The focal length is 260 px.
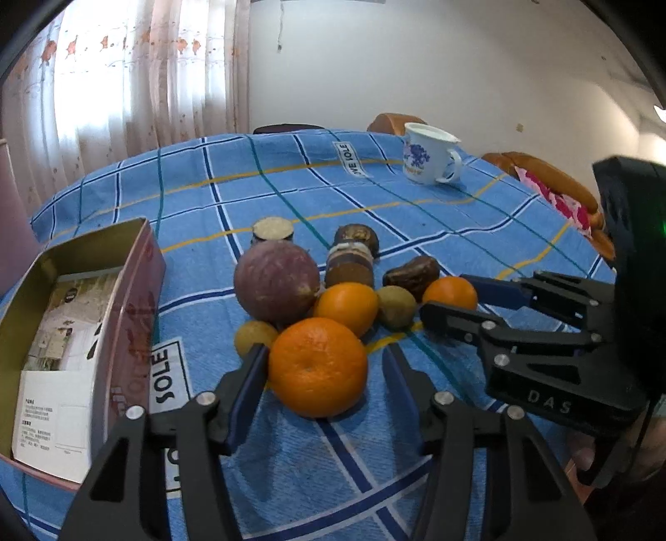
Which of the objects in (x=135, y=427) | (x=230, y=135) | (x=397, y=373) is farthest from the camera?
(x=230, y=135)

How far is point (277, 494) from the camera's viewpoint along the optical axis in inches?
3.25

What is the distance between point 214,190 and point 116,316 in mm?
260

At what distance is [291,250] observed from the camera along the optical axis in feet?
0.452

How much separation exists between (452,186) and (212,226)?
1.307 ft

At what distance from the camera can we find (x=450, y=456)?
48 millimetres

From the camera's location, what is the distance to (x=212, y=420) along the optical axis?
6.7cm

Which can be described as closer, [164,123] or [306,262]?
[306,262]

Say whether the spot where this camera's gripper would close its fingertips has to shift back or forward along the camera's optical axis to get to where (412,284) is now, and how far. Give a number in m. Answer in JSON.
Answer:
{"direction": "forward", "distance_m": 0.032}

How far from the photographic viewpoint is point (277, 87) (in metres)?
1.844

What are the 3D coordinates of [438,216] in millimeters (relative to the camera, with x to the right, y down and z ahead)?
(141, -86, 290)

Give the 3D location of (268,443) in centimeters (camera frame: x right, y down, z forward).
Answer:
(-2.7, 7.5, 10.1)

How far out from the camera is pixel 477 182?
37.7 cm

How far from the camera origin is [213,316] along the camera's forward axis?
0.157m

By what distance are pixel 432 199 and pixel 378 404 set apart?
0.314 meters

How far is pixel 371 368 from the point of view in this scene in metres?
0.139

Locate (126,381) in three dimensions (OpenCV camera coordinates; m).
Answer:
(-0.101, 0.049, 0.092)

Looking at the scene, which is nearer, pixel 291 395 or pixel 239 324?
pixel 291 395

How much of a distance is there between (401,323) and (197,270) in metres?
0.161

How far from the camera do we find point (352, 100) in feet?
6.295

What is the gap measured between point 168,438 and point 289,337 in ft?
0.221

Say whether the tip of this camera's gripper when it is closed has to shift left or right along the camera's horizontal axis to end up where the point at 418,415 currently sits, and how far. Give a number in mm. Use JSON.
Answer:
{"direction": "right", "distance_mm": 29}

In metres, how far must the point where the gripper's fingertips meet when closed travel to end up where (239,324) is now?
0.060

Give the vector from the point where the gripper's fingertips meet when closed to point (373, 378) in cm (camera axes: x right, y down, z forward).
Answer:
(2.7, 1.7, 0.3)

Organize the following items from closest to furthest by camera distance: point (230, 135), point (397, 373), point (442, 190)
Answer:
point (397, 373), point (230, 135), point (442, 190)

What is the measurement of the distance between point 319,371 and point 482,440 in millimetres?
69

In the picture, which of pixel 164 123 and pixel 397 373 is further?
pixel 164 123
